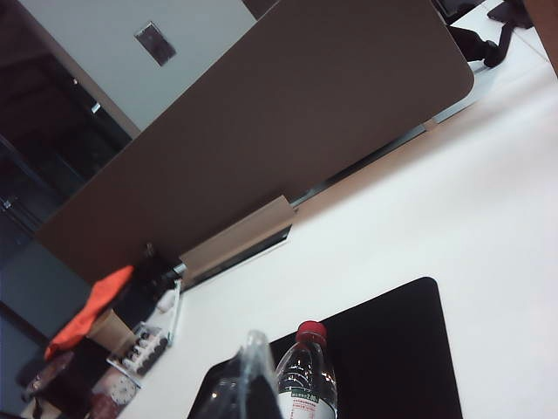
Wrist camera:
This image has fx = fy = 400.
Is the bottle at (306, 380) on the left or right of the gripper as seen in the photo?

right

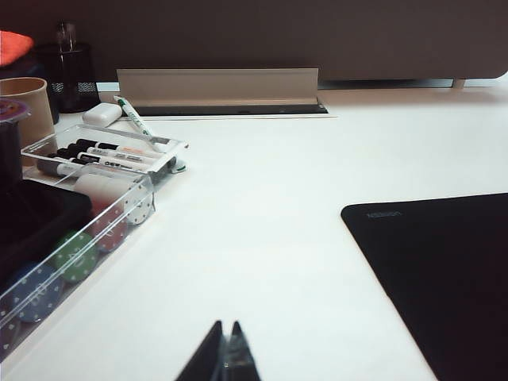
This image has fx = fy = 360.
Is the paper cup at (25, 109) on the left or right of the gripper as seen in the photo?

left

